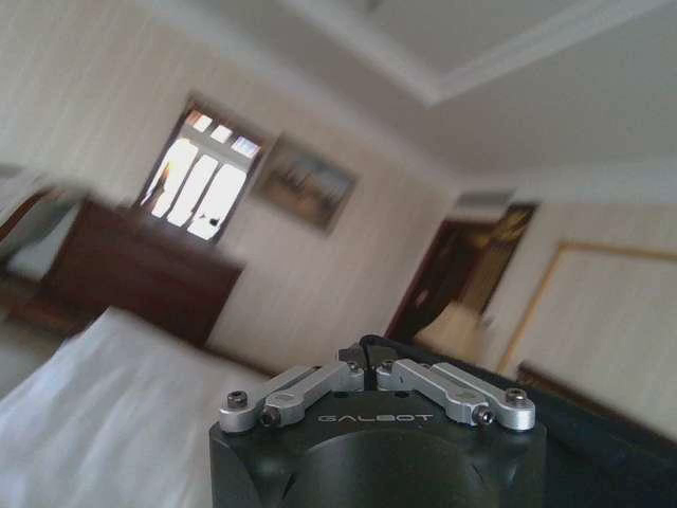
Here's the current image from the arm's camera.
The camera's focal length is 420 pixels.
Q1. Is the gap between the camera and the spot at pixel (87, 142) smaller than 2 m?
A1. no

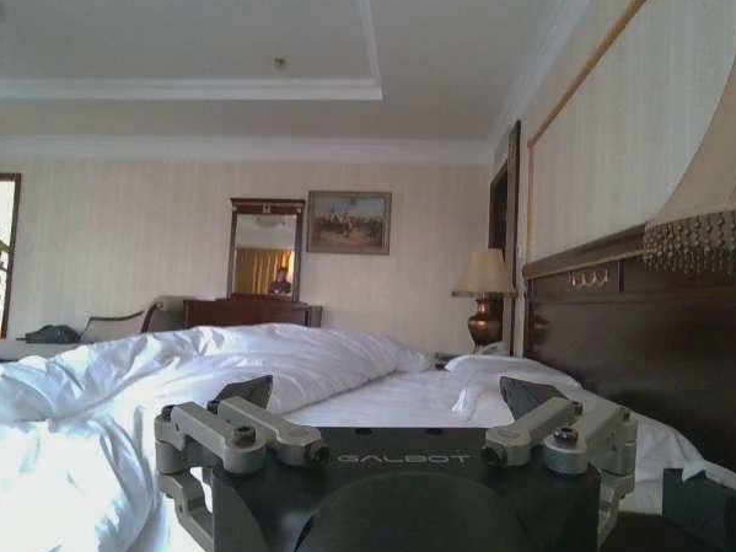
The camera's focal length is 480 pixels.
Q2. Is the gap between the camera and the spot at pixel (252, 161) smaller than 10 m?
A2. yes

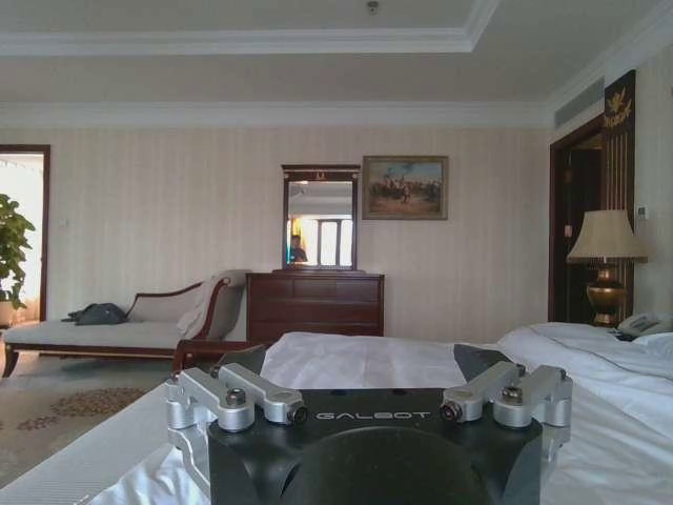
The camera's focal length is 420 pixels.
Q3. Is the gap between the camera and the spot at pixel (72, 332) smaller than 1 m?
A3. no

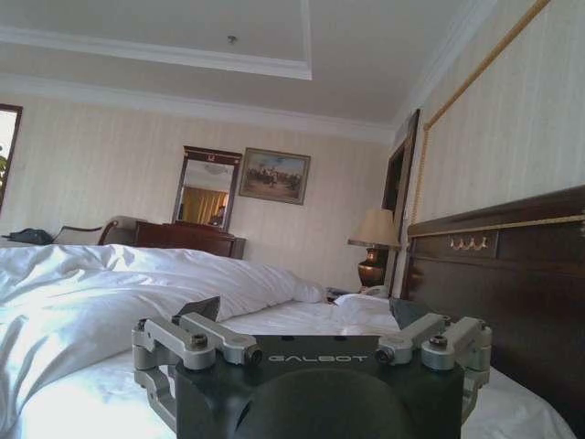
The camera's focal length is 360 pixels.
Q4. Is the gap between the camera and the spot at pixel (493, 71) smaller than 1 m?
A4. no

